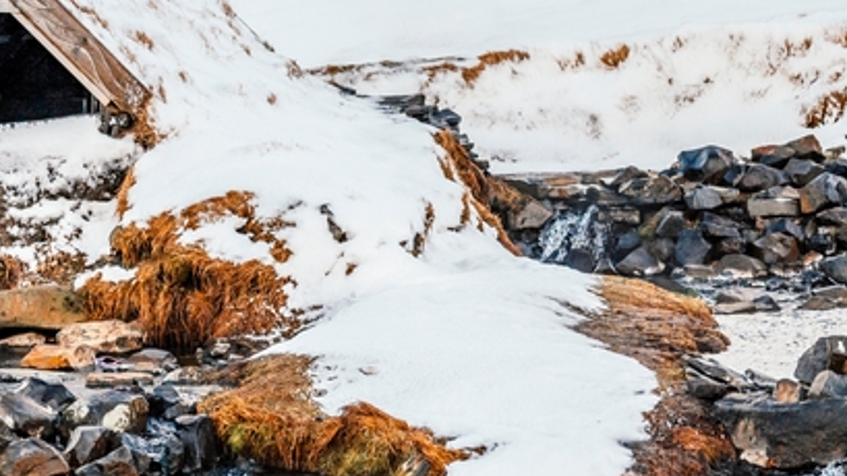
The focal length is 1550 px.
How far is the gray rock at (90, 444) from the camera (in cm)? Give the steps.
Opposite edges: (66, 459), (124, 434)
Real size ≈ 36.0 cm
Apparent size = √((124 − 66)² + (459 − 434)²) = 63 px
Depth = focal length × real size ÷ apparent size = 1550 × 36.0 ÷ 63 = 885.7 cm
